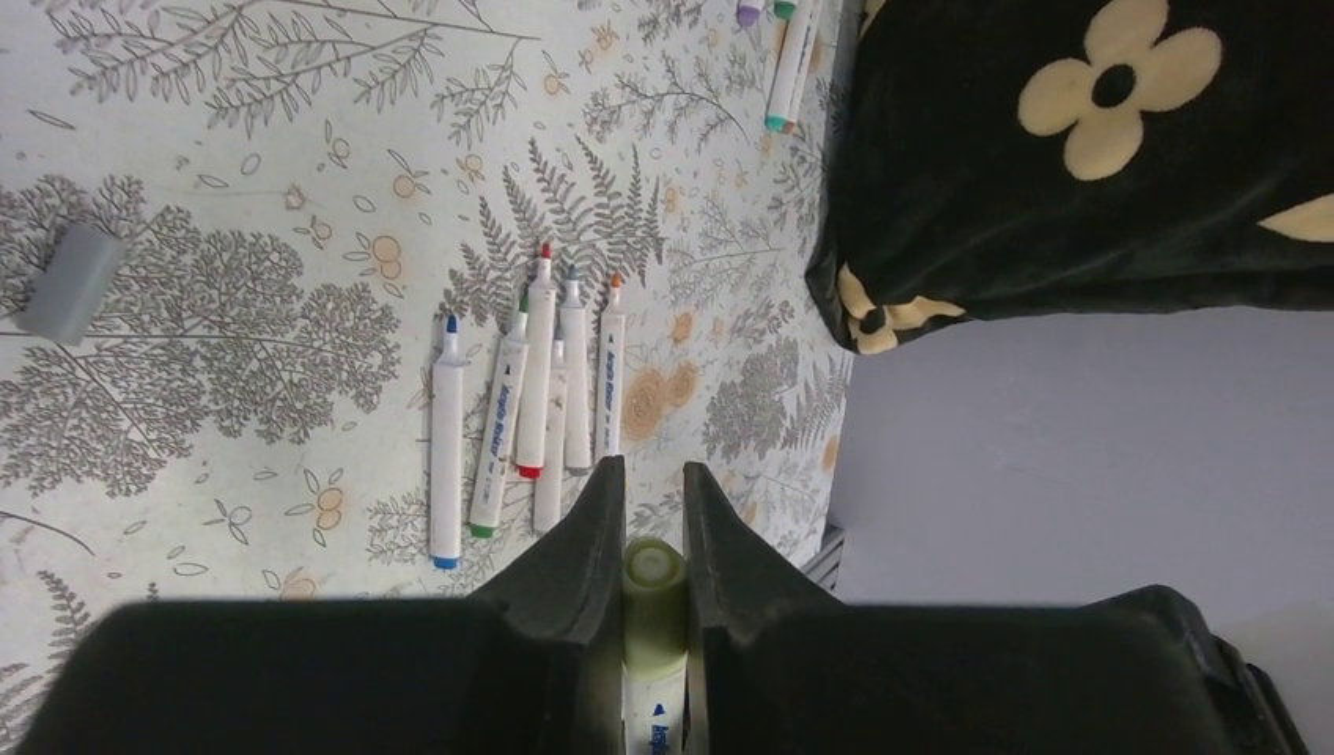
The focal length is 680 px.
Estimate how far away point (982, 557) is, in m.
0.742
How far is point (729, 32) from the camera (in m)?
0.397
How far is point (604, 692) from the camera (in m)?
0.080
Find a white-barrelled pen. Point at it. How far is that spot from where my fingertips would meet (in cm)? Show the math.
Where the fingertips would meet: at (660, 470), depth ≈ 14.9 cm
White-barrelled pen: at (447, 370), depth ≈ 27.4 cm
Ahead = object depth - fingertip depth = 27.4 - 14.9 = 12.5 cm
Right of the fingertips ≈ -8.8 cm
Down from the fingertips ≈ -2.5 cm
Total distance = √(ahead² + right² + down²) = √(12.5² + (-8.8)² + (-2.5)²) = 15.5 cm
